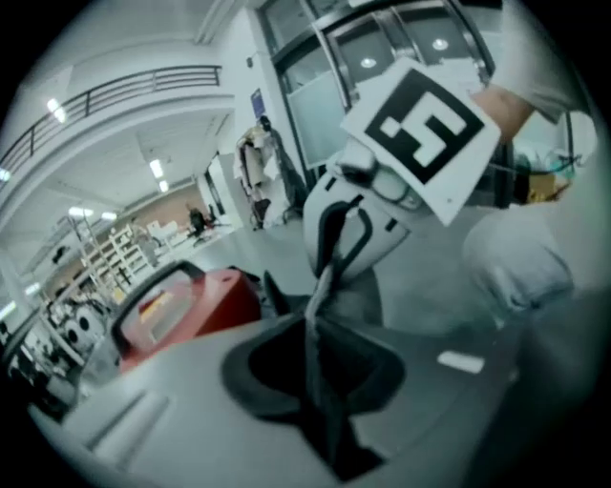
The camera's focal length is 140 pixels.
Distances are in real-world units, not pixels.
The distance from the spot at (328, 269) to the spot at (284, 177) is 66.7 inches.
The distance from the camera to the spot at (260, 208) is 71.3 inches.
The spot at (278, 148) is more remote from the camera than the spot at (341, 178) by 55.0 inches.
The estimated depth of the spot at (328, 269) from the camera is 6.0 inches.
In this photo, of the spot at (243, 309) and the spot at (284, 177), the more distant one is the spot at (284, 177).
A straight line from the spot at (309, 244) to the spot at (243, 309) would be 3.8 inches long.
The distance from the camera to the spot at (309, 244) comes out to 6.1 inches.
